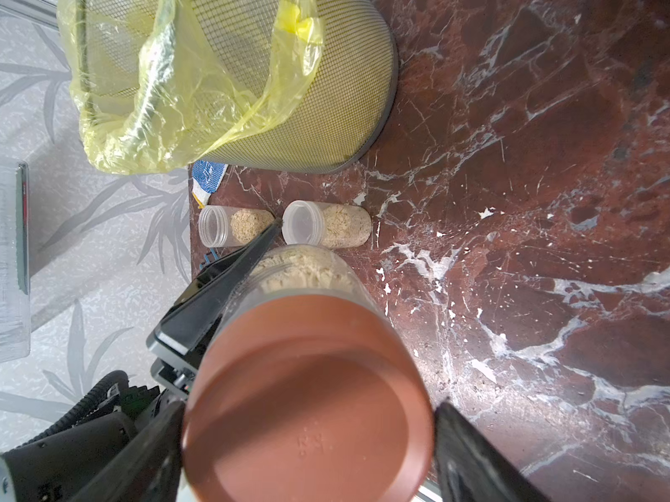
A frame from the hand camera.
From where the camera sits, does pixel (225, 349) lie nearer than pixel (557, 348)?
Yes.
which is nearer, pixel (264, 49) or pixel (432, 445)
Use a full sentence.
Of pixel (264, 49) and pixel (432, 445), the shallower in depth is pixel (432, 445).
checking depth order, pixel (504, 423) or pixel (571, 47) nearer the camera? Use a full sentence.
Pixel (504, 423) and pixel (571, 47) differ in depth, and the closer of them is pixel (571, 47).
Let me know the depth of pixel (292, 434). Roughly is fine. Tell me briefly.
Judging by eye, pixel (292, 434) is 83 mm from the camera.
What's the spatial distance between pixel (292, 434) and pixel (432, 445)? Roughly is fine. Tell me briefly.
Pixel (292, 434) and pixel (432, 445) are 44 mm apart.
